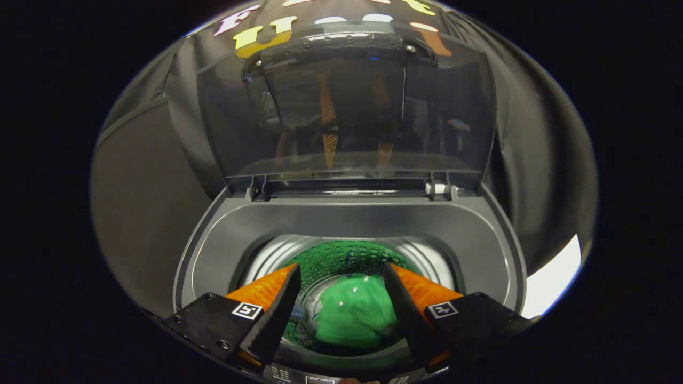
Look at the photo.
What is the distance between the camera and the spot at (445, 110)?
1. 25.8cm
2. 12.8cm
2

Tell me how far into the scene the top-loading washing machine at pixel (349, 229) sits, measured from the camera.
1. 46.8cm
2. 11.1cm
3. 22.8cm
3

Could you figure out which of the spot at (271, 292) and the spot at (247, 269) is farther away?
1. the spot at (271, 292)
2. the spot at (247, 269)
2

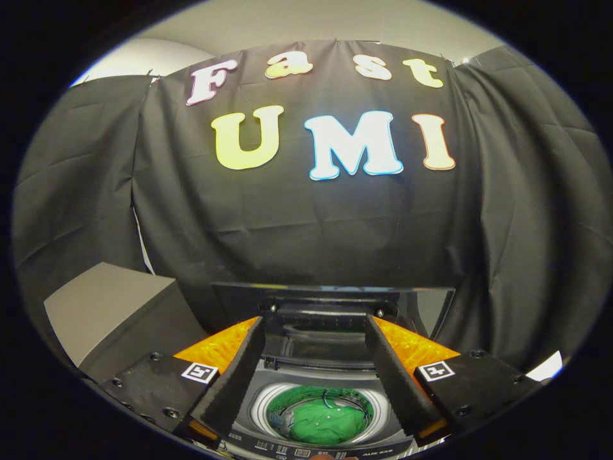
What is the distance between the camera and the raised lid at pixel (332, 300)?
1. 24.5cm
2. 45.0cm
1

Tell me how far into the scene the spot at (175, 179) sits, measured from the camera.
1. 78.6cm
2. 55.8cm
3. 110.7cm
1

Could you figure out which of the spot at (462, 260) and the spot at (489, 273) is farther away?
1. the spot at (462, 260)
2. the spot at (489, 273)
1

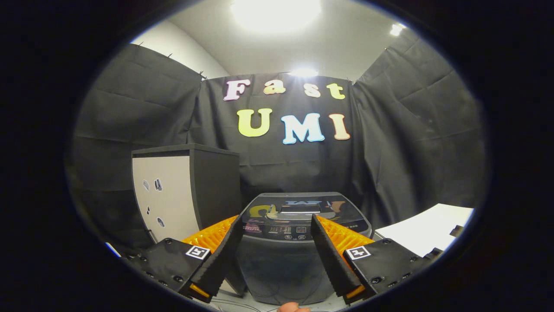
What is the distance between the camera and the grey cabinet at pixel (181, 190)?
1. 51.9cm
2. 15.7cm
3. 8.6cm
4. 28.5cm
4

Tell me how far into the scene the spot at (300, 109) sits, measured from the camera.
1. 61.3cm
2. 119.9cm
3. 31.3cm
2

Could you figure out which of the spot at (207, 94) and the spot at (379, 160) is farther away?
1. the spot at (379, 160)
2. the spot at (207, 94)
2

